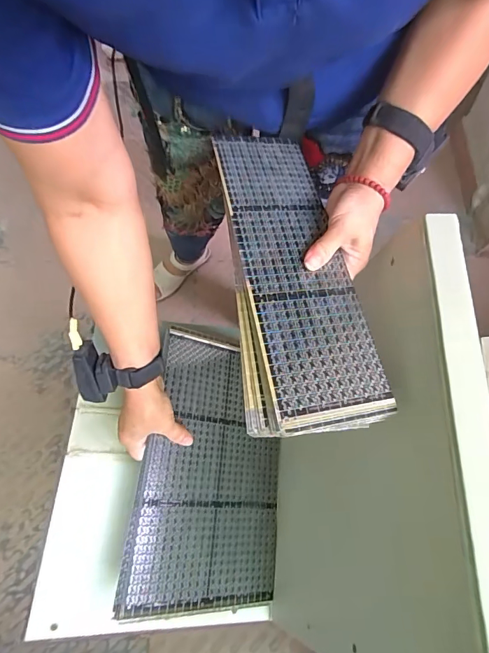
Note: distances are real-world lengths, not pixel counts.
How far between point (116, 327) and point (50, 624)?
365mm

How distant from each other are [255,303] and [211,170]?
37.7cm

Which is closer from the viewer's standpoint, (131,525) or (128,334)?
(128,334)

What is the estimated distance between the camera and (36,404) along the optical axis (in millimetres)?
1205

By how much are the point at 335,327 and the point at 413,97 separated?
22.5cm

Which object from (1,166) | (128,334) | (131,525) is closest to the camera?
(128,334)

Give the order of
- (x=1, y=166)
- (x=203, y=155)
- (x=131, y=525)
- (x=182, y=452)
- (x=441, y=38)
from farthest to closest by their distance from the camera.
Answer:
(x=1, y=166)
(x=203, y=155)
(x=182, y=452)
(x=131, y=525)
(x=441, y=38)

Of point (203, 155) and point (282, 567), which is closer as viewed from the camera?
point (282, 567)

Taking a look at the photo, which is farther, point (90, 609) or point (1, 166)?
point (1, 166)

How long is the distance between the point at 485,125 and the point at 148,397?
130.4 centimetres

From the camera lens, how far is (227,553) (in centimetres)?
55.1

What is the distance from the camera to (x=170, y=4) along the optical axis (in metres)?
0.237

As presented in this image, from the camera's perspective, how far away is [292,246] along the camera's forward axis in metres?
0.407

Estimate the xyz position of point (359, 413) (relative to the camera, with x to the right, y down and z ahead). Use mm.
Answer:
(98, 73, 334)

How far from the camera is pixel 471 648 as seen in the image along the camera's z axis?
0.253 meters

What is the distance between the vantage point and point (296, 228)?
0.420m

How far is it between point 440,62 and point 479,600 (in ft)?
1.390

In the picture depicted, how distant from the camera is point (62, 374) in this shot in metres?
1.200

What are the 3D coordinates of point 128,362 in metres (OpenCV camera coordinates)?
(-0.122, 0.039, 0.463)

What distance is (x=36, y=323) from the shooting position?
1.299m

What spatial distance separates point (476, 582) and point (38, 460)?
3.646 feet

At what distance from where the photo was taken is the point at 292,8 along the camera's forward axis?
0.238 meters

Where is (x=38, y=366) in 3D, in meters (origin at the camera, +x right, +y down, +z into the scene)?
(-0.561, 0.110, 1.216)
